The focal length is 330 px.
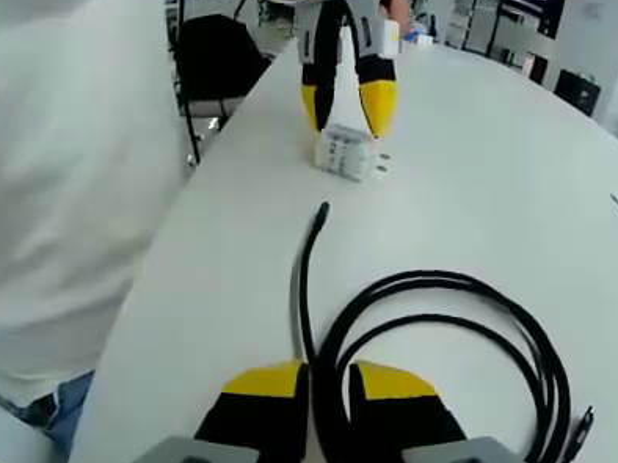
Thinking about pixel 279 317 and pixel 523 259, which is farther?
pixel 523 259

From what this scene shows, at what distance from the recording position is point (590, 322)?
0.175 m

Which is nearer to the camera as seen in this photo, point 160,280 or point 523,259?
point 160,280

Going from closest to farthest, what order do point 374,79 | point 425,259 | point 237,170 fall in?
point 425,259 < point 374,79 < point 237,170

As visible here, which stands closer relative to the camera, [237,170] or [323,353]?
[323,353]

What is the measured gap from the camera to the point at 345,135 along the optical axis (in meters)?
0.277

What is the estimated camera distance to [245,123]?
36.2 cm

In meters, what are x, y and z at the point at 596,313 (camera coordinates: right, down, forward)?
(0.227, 0.069, 0.182)

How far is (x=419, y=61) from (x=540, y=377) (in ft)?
3.277

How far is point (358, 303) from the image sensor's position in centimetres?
17.4

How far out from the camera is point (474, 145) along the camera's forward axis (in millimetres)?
400

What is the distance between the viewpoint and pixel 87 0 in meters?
0.159

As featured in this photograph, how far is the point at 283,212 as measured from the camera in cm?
24.2

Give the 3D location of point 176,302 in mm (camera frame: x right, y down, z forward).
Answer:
(-74, 40, 171)

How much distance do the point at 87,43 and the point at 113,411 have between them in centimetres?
23.8

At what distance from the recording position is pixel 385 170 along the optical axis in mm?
307

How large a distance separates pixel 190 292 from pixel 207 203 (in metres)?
0.086

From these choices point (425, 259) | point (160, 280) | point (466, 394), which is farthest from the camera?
point (425, 259)

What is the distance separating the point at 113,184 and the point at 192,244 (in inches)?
3.40

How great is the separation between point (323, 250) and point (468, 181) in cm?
19.5

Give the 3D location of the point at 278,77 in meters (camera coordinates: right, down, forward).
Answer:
(-0.056, -0.267, 0.530)

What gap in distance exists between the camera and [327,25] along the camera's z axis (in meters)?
0.262

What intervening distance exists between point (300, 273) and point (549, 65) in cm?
383.7
